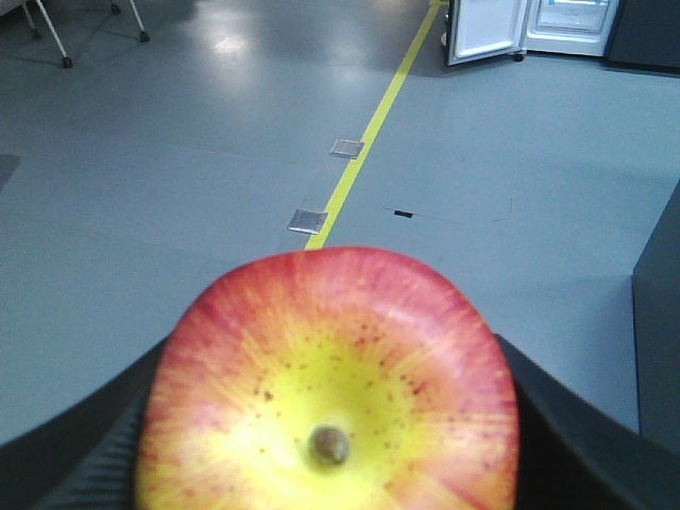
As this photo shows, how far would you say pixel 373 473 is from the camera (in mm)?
85

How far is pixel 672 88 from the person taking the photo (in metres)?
2.275

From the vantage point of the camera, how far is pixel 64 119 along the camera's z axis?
8.031ft

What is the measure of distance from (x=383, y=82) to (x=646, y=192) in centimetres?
122.5

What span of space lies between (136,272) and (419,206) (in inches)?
38.79

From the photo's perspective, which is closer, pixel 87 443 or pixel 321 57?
pixel 87 443

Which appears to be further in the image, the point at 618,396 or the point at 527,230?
the point at 527,230

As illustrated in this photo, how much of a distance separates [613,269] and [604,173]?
471 mm

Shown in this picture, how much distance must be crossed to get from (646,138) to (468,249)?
942mm

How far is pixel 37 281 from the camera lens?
1.741m

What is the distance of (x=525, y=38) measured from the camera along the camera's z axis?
8.167ft

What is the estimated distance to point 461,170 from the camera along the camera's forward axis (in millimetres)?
1985

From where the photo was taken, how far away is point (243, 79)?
2610mm

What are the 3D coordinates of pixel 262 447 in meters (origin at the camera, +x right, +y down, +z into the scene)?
(-0.012, 0.034, 0.085)

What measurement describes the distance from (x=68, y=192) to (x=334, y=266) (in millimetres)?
2228

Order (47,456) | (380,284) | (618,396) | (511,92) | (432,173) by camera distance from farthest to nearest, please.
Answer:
(511,92), (432,173), (618,396), (380,284), (47,456)

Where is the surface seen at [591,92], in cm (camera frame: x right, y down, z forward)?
(110.2, -63.2, 229.2)

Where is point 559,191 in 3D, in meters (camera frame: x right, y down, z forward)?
(0.785, -0.165, 1.863)

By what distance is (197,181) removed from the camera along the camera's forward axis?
2.055 metres

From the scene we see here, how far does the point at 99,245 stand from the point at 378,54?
1652 mm

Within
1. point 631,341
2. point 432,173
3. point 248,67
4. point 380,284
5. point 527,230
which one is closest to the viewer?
point 380,284

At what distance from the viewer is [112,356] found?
59.51 inches

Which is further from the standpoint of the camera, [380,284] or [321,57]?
[321,57]
